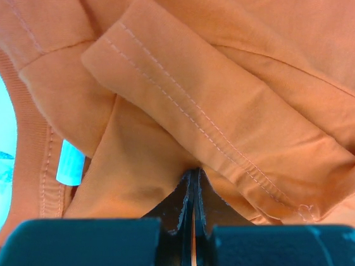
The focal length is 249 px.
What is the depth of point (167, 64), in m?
0.105
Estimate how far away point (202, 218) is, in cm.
8.0
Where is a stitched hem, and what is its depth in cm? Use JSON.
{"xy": [199, 129], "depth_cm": 12.0}
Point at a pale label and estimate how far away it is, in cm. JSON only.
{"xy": [71, 162], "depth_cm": 12.5}
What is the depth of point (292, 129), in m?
0.134
